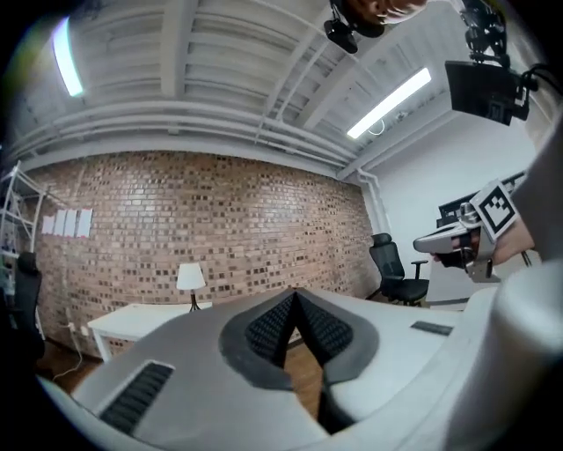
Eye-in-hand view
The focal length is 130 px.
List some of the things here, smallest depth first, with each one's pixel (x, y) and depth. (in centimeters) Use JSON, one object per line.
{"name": "white table lamp", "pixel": [189, 277], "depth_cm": 74.1}
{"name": "black office chair", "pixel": [384, 253], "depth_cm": 146.1}

